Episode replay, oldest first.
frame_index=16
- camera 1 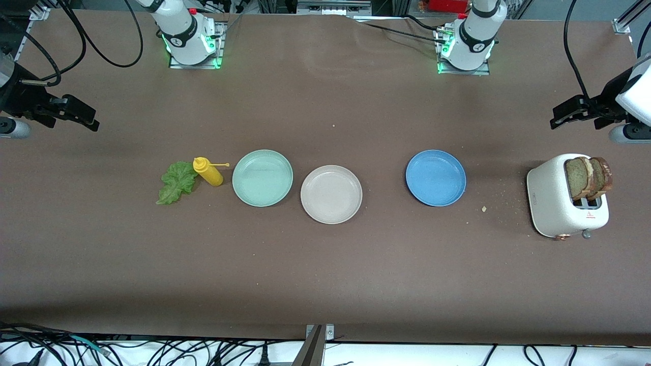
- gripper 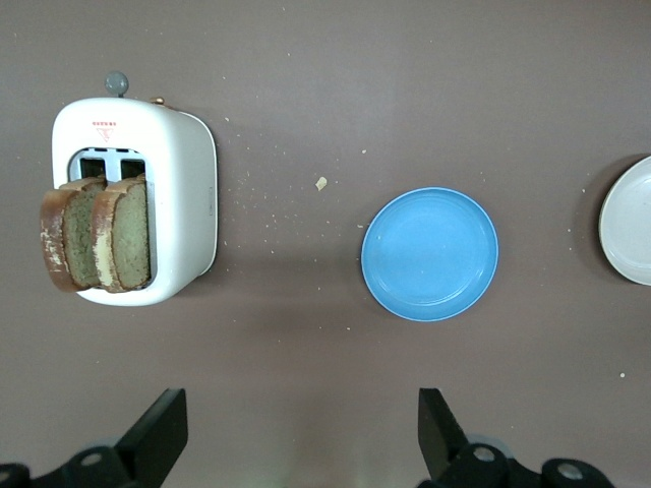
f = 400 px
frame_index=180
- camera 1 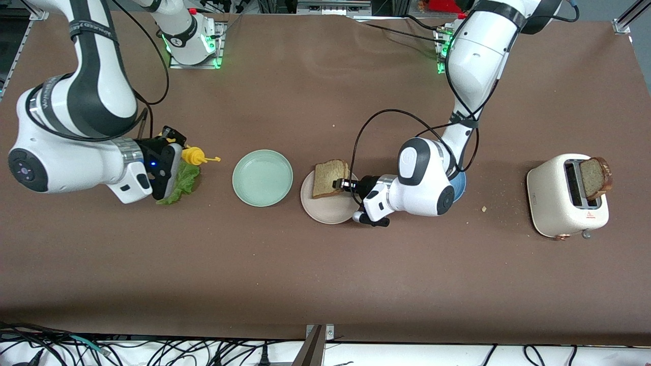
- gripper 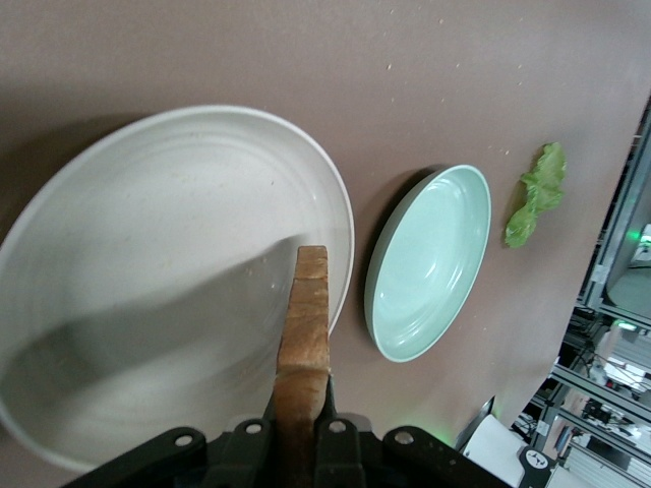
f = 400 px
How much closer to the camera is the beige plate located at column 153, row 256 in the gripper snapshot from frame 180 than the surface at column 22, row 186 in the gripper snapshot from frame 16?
14.2 in
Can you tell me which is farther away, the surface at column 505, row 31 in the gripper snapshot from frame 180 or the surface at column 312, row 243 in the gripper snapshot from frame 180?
the surface at column 505, row 31 in the gripper snapshot from frame 180
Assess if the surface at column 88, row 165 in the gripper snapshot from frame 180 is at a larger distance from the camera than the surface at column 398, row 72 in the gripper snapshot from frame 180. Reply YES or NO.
NO
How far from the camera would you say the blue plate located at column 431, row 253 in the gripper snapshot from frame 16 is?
23.0 in
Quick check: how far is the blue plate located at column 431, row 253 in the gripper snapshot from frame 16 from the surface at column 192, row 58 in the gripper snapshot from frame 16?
17.0 in
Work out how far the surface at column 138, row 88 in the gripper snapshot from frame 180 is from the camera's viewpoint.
6.9 in
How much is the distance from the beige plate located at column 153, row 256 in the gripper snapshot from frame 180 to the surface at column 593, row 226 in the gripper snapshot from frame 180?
48.1 in
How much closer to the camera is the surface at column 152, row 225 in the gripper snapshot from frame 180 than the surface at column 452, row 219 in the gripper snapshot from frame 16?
14.9 in
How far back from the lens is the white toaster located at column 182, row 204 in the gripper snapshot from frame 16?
16.9 in
